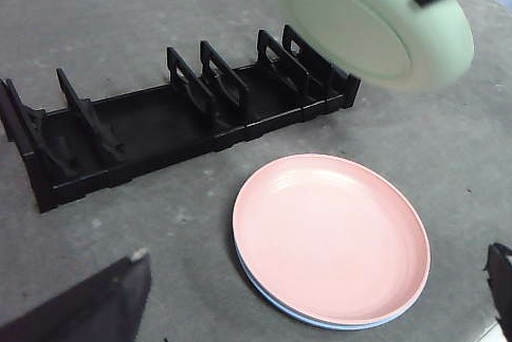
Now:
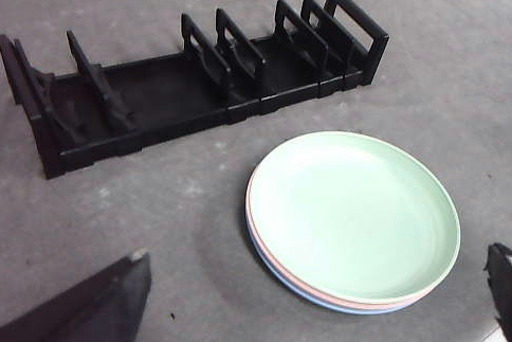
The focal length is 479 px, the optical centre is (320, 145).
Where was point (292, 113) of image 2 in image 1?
[277, 138]
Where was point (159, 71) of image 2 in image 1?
[146, 103]
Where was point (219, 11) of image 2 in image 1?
[203, 42]
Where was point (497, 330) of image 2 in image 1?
[482, 339]
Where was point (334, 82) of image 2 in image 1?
[317, 106]
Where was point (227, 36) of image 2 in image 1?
[212, 66]
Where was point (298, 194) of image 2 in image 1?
[285, 216]
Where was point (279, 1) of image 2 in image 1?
[261, 31]
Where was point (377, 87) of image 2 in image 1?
[358, 109]
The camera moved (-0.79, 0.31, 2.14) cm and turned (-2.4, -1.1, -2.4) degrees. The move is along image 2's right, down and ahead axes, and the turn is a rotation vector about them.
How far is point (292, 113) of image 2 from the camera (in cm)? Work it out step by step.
Same point in image 1: (277, 138)
Lens distortion: small
Without the rotation = (277, 138) rotated by (2.4, 1.1, 2.4) degrees = (287, 116)
Parallax in x = 287 - 292 = -5 px, too small to triangulate
Estimated depth ~ 57.9 cm
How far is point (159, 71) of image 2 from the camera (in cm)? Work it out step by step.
Same point in image 1: (146, 103)
Lens distortion: small
Without the rotation = (146, 103) rotated by (2.4, 1.1, 2.4) degrees = (158, 76)
Parallax in y = 76 - 71 = 5 px, too small to triangulate
Estimated depth ~ 56.2 cm
